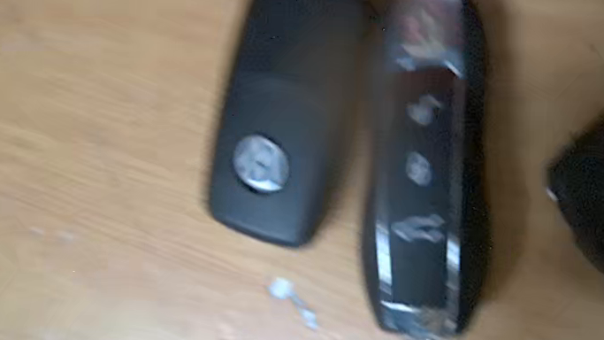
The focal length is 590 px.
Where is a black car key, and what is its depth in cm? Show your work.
Pixel: (281, 137)
Edge pixels: (230, 78), (352, 106)
Size in pixels = √((352 - 230)² + (106 - 78)²) = 125 px
Actual size ≈ 3.1 cm
Distance = focal length × actual size / size in pixels = 590 × 3.1 / 125 = 14.6 cm
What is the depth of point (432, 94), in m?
0.14
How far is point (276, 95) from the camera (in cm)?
14.4
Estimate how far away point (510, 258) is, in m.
0.15
